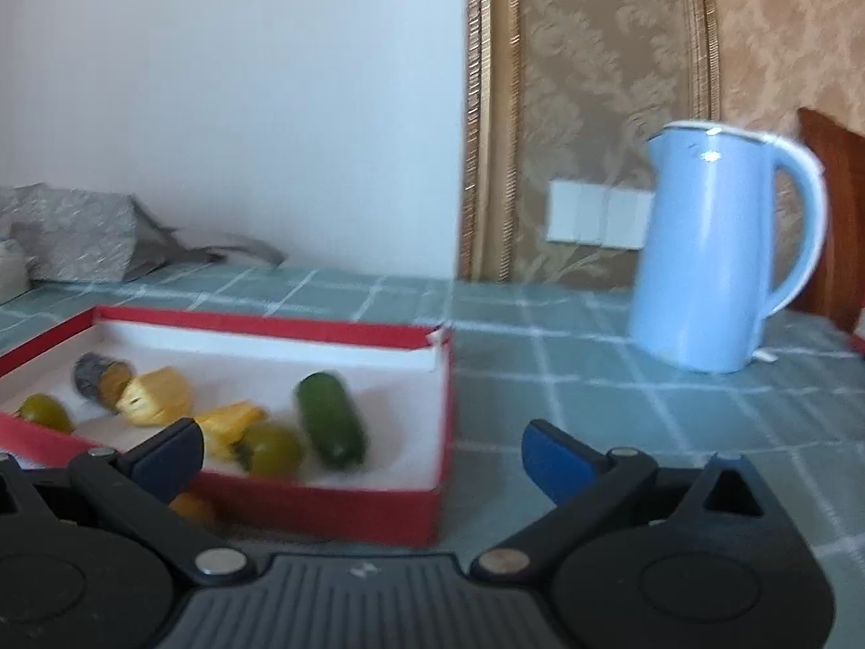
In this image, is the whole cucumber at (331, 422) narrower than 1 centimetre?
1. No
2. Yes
1.
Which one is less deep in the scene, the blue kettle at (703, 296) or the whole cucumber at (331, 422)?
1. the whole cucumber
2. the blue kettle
1.
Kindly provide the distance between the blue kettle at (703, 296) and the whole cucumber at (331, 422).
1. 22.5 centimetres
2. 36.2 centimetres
2.
